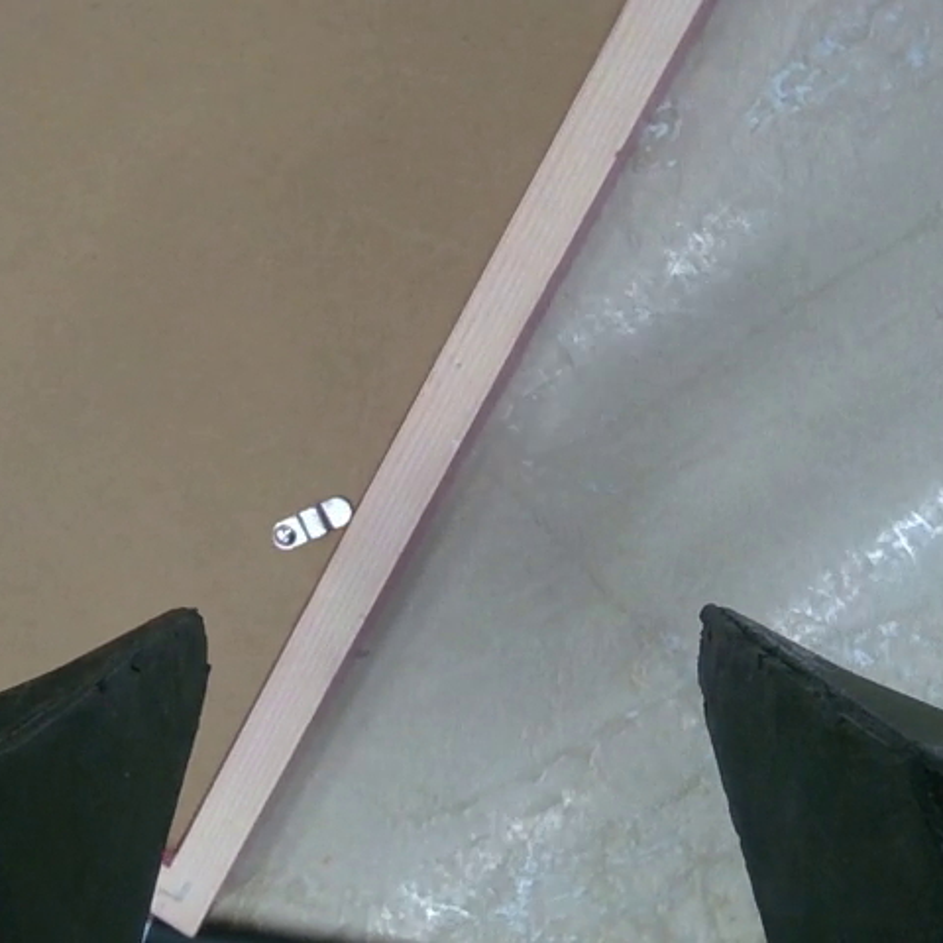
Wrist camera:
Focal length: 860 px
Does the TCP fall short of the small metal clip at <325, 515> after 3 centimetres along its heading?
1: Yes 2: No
1

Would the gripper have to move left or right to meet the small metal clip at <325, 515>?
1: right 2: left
2

